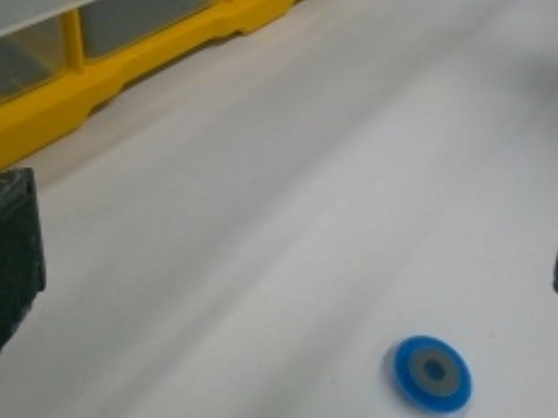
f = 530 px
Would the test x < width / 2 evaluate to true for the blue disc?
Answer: no
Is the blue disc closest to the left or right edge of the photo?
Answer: right
